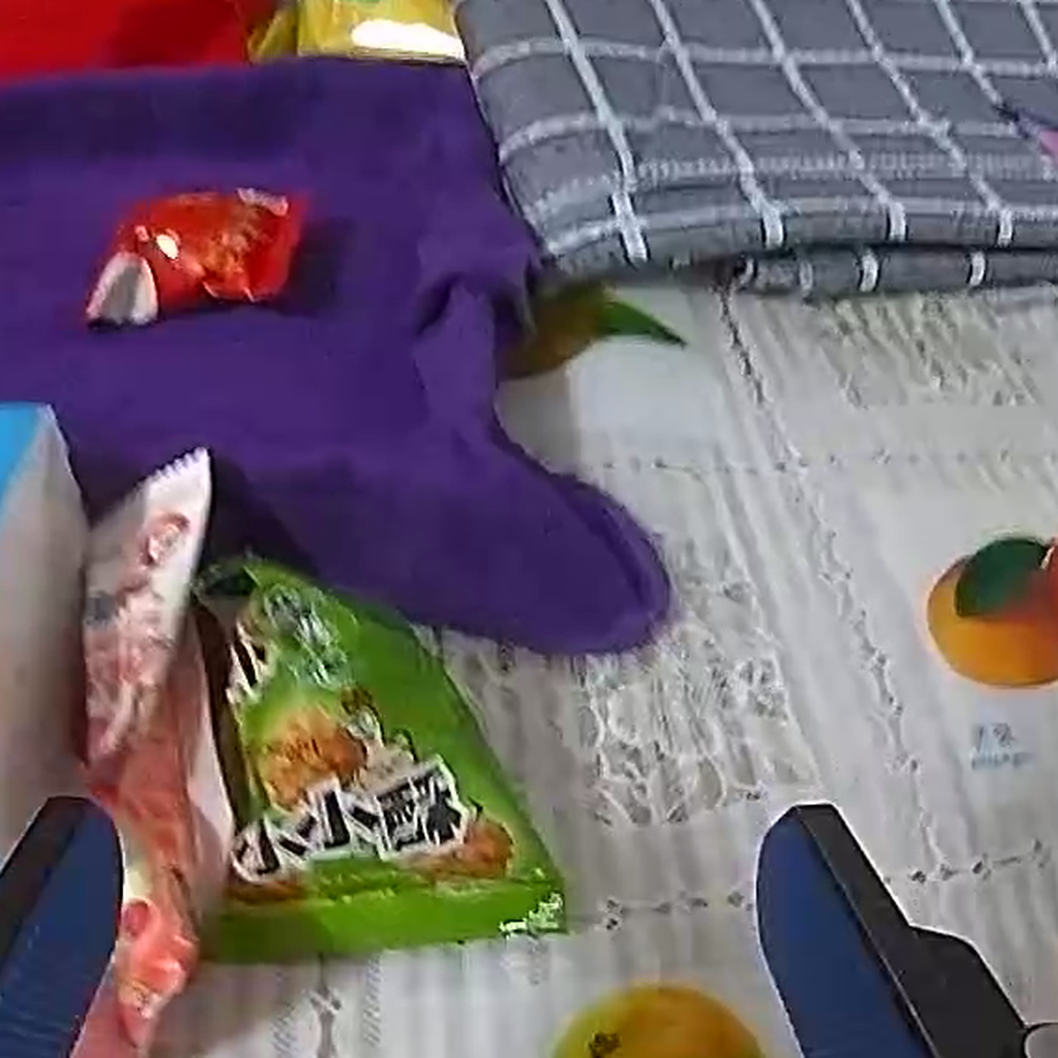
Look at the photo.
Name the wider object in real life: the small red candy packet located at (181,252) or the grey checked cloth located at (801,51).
grey checked cloth
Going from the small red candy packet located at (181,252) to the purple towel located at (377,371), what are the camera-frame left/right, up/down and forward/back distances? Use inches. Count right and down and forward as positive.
[2.3, 1.5, -0.6]
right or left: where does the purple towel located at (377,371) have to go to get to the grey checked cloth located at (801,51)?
right
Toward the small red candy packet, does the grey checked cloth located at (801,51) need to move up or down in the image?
down
